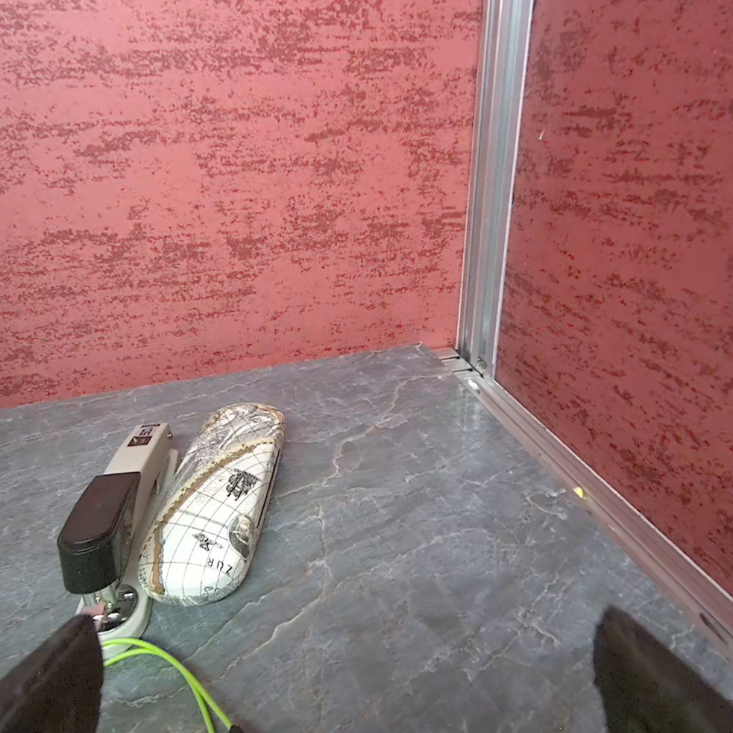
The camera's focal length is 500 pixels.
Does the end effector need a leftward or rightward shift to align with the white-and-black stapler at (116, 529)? Left.
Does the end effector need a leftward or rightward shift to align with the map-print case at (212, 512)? Left.
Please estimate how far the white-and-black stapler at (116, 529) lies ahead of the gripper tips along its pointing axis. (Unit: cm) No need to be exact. 12 cm.
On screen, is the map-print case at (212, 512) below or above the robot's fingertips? Above.
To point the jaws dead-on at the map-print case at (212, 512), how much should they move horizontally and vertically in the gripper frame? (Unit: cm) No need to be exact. Left by 7 cm, then down by 11 cm.
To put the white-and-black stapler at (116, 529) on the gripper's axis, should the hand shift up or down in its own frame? Down.
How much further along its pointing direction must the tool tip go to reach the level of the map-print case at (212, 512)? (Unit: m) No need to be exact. 0.15 m.
